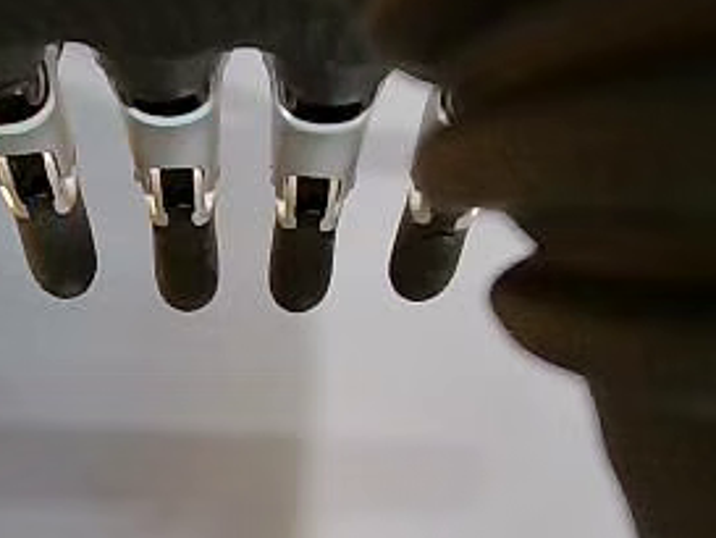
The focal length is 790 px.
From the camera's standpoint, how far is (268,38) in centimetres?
9.2

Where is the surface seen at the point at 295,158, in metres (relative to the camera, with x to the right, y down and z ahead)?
(-0.012, -0.019, 0.149)

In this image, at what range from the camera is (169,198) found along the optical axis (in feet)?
0.522

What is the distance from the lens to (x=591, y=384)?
6.4cm

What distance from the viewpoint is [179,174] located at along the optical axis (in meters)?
0.154

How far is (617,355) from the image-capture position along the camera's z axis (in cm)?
6.0

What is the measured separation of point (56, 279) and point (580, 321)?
12.3cm

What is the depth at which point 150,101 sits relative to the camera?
0.128 meters

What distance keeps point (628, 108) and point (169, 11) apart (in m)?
0.049

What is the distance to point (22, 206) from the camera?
14.0 cm

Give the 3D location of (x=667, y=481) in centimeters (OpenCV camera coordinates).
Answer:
(2.3, 1.6, 6.0)

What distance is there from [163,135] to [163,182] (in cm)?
1.6

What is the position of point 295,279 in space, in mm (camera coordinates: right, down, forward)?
(-14, 3, 185)

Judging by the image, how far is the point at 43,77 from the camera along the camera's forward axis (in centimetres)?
11.1

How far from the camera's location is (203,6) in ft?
0.280

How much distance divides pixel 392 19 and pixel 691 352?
0.112 feet
